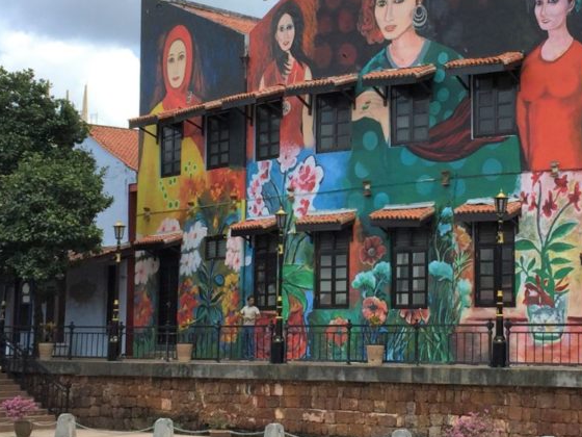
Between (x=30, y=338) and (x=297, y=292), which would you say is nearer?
(x=297, y=292)

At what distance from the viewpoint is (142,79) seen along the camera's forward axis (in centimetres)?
3579

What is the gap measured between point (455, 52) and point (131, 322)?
1325 centimetres

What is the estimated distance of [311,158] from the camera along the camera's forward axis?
98.2ft

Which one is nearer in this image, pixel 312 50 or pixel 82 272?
pixel 312 50

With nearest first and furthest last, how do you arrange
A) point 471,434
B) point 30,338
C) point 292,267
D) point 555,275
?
point 471,434 → point 555,275 → point 292,267 → point 30,338

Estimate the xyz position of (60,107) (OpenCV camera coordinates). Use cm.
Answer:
(-645, -310, 3337)

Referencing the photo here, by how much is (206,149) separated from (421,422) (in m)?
12.5

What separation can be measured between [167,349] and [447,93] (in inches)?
358

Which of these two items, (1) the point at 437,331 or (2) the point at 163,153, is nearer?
(1) the point at 437,331

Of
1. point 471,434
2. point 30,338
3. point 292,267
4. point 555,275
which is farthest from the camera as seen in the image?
point 30,338

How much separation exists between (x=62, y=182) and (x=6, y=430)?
6734mm

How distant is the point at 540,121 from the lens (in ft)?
84.9

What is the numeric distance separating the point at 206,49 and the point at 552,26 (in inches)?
443

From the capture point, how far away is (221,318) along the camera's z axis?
31.2 m

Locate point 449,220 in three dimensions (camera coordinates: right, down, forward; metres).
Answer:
(3.64, 0.04, 26.86)

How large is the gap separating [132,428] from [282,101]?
9.18 meters

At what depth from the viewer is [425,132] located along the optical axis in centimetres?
2782

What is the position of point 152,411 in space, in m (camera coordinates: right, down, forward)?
(-3.27, 4.55, 27.91)

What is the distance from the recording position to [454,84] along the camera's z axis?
27.3 m

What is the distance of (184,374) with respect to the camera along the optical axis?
27255mm

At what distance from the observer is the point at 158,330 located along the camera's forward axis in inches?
1308

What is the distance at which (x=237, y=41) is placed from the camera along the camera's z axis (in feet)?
107
